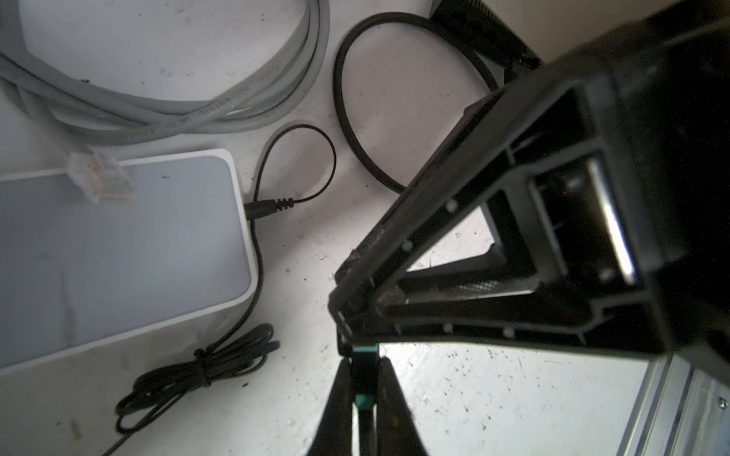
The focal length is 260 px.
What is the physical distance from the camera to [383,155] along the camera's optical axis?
17.5 centimetres

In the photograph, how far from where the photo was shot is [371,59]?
184 mm

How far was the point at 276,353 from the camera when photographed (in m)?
0.138

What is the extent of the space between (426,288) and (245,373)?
92 mm

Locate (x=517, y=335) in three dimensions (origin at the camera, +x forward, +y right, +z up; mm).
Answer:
(68, 41, -28)

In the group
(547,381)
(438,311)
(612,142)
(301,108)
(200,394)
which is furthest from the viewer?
(547,381)

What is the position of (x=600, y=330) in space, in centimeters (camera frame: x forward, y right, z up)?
(6.0, 5.6, -2.4)

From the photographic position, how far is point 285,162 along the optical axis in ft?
0.507

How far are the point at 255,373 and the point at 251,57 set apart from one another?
171 millimetres

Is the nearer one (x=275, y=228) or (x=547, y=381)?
(x=275, y=228)

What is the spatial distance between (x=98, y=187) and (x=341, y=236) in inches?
4.17

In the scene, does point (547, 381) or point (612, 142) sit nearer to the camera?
point (612, 142)

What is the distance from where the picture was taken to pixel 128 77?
136 mm

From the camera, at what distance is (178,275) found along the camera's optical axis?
0.110 meters

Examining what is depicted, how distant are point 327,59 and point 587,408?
308 millimetres

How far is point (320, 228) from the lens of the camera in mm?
155

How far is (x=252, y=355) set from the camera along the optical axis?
11.8 cm
